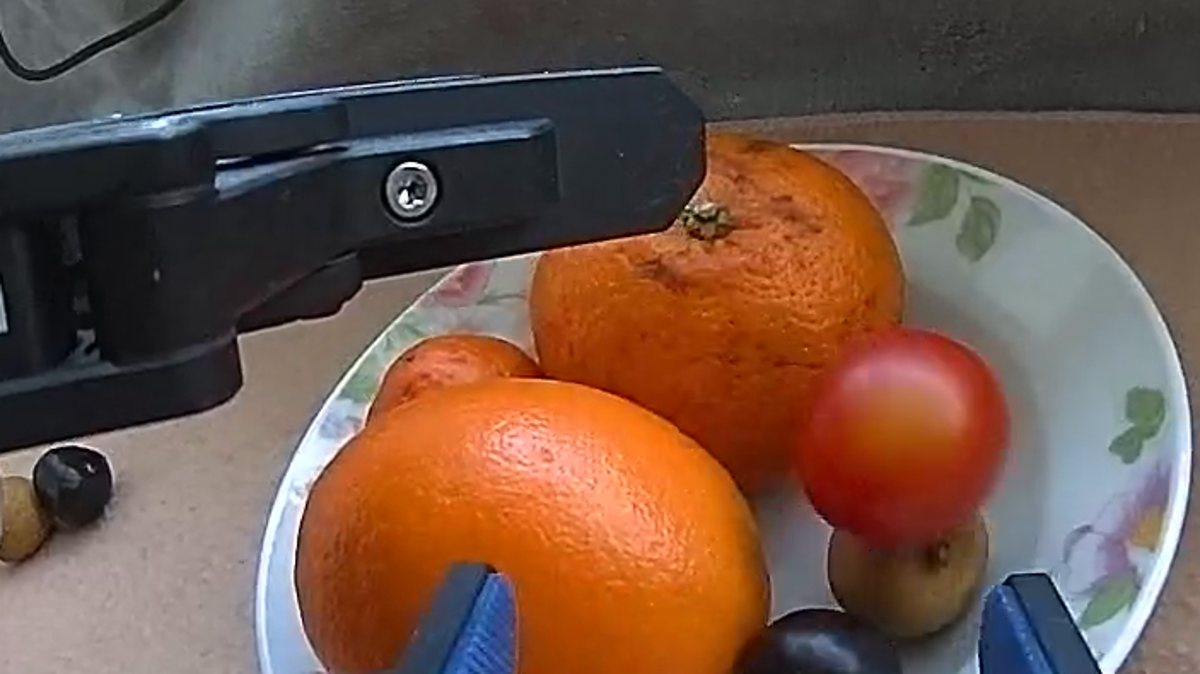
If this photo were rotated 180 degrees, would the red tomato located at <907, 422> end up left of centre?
yes

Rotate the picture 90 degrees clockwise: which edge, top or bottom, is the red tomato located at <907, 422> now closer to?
bottom

